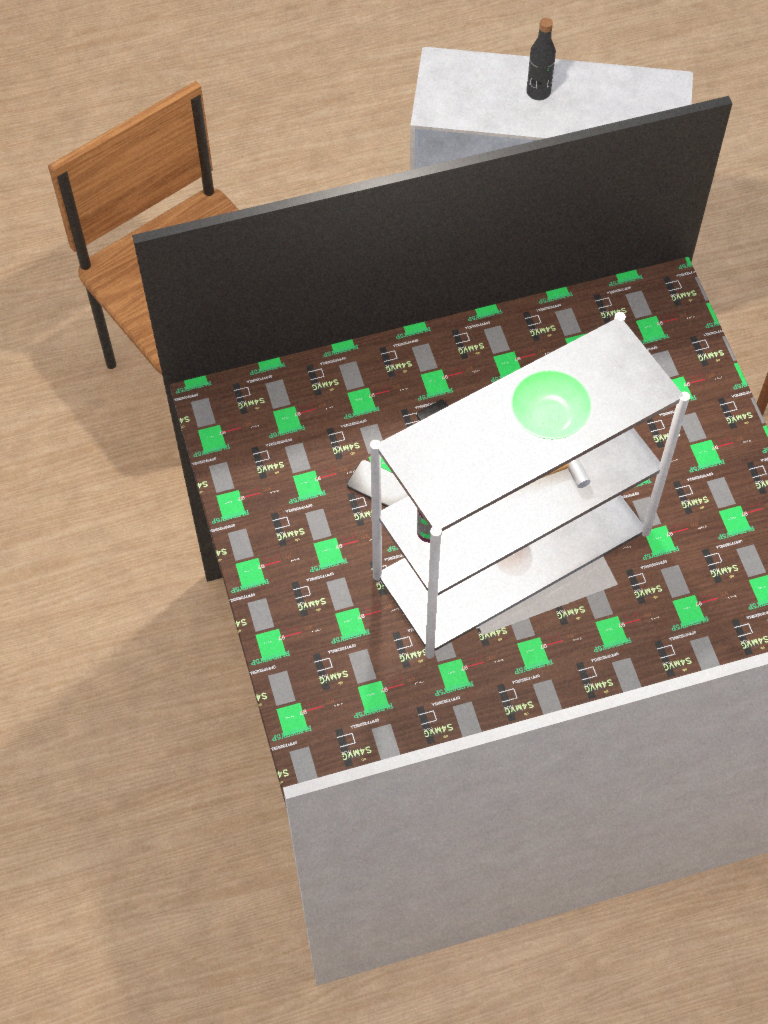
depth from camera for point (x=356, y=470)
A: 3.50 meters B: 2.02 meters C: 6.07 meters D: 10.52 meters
A

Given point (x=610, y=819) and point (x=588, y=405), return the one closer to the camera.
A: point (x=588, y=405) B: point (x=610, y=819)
A

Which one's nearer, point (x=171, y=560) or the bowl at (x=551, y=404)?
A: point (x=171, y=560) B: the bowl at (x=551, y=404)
B

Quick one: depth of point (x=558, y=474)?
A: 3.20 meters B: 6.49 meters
A

